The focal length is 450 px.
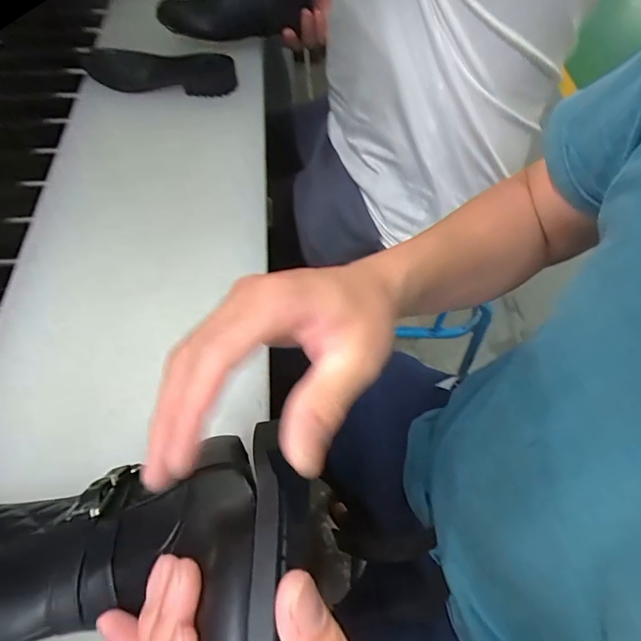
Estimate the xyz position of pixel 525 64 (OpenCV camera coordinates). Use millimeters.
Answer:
(230, -287, 501)

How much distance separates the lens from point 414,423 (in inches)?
19.84

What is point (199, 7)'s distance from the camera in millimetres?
600

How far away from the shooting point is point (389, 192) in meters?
0.609

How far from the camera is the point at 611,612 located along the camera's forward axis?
23.8cm

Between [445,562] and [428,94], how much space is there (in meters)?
0.488

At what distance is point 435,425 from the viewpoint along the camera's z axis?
0.449 m

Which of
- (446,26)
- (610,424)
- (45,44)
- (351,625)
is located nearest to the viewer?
(610,424)

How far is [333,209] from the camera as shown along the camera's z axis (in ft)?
2.063

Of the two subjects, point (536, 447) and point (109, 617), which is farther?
point (536, 447)

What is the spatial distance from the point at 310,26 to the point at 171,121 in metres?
0.246

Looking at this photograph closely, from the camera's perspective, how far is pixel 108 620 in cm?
20.0

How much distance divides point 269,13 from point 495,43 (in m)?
0.325

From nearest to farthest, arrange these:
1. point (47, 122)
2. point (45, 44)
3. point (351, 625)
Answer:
point (351, 625), point (47, 122), point (45, 44)

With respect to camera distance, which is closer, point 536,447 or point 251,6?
point 536,447

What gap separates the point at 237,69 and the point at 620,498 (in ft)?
2.047

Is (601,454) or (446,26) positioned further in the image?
(446,26)

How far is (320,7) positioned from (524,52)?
0.311 meters

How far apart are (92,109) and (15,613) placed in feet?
2.072

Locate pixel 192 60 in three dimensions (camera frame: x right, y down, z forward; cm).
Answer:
(-17.2, -34.8, 59.8)

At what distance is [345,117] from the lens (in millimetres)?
670

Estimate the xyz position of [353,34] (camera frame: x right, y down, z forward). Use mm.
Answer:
(39, -337, 525)

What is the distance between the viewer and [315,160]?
730 mm
